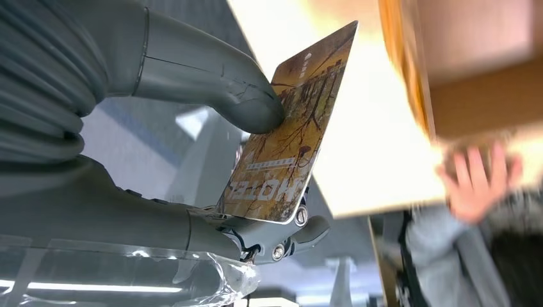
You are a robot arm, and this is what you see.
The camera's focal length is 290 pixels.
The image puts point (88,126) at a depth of 5.3 feet.
